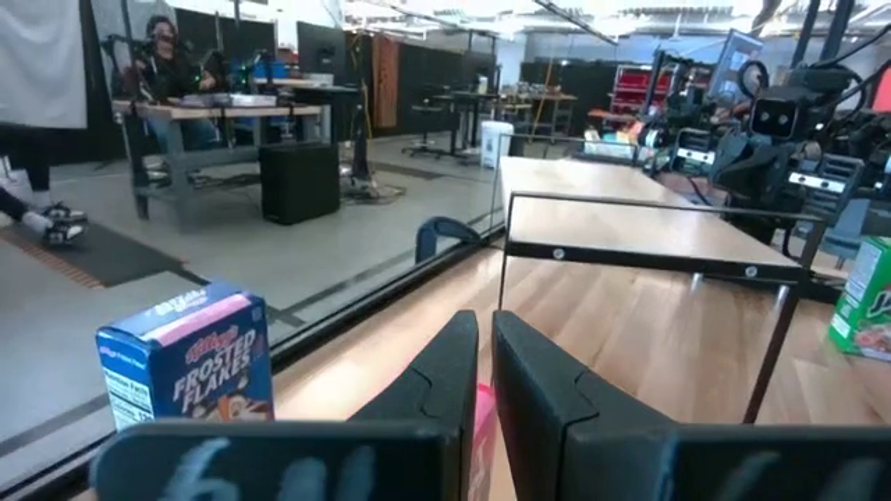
Input: Find: distance between gripper tips and the black frame bar at (784, 276). A rough figure will do. Tell me briefly.
Output: Estimated at 28 cm.
Input: How big is the gap between the gripper tips and the box at (184, 354)? A rough figure will do. Tell me briefly.
Output: Close to 18 cm.
